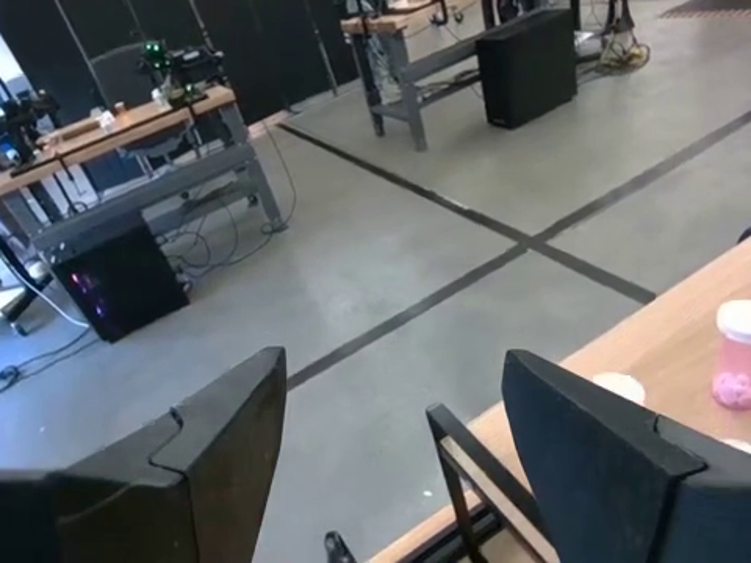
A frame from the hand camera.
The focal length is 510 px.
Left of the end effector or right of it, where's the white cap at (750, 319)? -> right
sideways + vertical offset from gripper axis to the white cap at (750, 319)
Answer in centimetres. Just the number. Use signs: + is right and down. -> [19.2, 5.0]
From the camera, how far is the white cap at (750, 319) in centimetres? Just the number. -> 26.0
